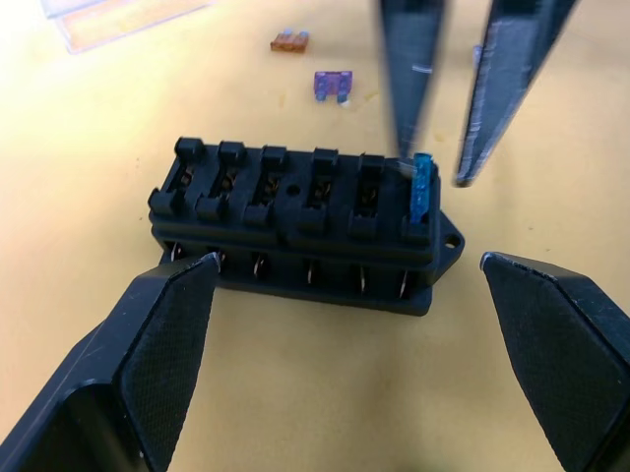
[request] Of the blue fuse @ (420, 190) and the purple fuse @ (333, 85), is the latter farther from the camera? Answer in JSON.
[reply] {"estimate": true}
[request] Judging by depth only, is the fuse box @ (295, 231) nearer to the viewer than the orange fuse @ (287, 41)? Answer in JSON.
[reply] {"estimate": true}
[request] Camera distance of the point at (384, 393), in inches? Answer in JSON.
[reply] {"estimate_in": 4.6}
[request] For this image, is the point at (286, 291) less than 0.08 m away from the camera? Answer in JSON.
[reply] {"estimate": false}
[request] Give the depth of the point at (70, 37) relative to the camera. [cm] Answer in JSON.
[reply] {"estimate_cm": 24.7}
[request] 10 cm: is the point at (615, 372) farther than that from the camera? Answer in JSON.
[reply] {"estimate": false}
